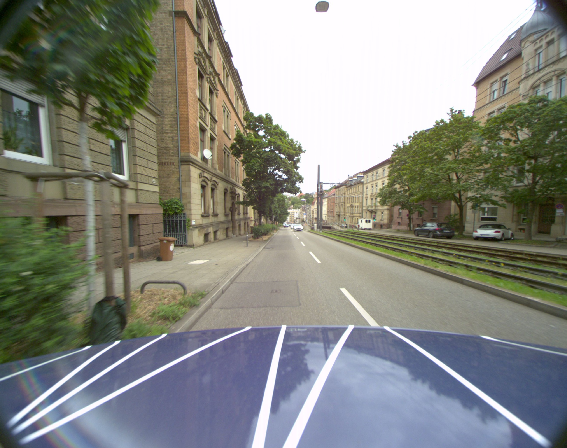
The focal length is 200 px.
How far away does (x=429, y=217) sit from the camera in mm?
32558

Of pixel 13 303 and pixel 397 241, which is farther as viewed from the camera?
pixel 397 241

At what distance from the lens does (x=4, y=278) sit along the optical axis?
4.56 ft

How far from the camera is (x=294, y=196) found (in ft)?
62.4

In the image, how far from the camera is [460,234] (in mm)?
18010

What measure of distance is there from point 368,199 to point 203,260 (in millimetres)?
56759

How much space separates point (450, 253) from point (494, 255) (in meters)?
1.78

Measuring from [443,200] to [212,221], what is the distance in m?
27.1

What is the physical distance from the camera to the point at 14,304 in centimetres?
127

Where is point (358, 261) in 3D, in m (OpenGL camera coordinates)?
(3.03, -1.44, -8.13)

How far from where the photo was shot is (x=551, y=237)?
17.3 meters

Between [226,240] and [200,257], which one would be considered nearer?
[200,257]

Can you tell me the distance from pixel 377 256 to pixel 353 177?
75.9m

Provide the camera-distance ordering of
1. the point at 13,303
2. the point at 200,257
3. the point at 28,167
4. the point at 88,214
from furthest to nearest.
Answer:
the point at 200,257
the point at 28,167
the point at 88,214
the point at 13,303

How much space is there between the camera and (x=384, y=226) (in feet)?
155

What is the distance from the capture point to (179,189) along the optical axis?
11.0 meters

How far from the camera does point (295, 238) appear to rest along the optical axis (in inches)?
841

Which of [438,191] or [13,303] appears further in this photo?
[438,191]

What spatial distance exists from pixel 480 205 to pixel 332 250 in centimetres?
1944

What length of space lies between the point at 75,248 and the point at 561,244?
26.1 metres

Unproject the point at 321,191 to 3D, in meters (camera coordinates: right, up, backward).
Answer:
(5.79, 5.55, -31.44)

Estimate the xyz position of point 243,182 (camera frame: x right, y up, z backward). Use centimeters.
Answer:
(-401, 424, -1945)

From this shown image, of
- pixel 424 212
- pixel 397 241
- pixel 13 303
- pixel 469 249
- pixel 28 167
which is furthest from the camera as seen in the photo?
pixel 424 212
